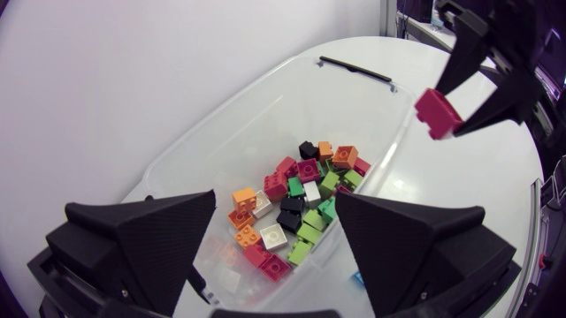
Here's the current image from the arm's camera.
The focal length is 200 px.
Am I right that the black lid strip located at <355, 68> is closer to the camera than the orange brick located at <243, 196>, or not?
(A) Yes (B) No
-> A
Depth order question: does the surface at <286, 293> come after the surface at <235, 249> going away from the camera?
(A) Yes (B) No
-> B
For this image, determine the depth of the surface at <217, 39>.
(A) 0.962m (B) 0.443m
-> B
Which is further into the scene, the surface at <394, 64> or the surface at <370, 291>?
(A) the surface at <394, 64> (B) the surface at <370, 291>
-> A
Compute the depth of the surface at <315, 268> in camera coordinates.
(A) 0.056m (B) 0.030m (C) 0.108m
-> C
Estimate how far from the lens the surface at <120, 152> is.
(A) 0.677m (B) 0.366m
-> B
